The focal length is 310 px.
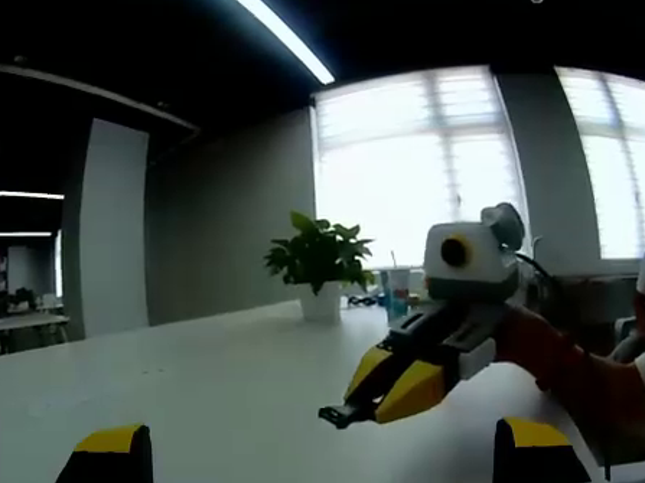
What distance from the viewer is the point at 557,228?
1.805m

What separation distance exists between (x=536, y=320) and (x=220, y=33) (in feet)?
8.375

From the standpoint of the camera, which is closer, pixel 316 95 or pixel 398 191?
pixel 398 191

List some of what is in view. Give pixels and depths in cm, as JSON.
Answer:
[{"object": "white table", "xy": [215, 401], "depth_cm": 32.5}, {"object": "white pot", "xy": [321, 304], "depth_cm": 94.8}]

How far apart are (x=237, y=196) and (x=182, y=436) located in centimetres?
280.9

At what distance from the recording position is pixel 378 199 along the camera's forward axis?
2459mm

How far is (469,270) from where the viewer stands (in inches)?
8.54

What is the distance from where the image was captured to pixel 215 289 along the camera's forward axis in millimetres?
2901

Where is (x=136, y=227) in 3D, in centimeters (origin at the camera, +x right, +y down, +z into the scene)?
(-157.7, -17.6, 227.6)

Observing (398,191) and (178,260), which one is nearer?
(398,191)

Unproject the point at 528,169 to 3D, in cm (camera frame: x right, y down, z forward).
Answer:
(156.7, -61.6, 192.8)

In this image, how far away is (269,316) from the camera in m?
1.159

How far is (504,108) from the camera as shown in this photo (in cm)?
202.7

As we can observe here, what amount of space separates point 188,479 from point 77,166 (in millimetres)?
2744

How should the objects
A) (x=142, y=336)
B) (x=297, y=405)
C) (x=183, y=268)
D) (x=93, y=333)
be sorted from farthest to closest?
(x=183, y=268) → (x=93, y=333) → (x=142, y=336) → (x=297, y=405)

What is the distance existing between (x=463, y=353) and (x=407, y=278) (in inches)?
27.36

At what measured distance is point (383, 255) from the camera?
94.75 inches

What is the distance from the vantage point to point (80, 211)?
1.803 metres
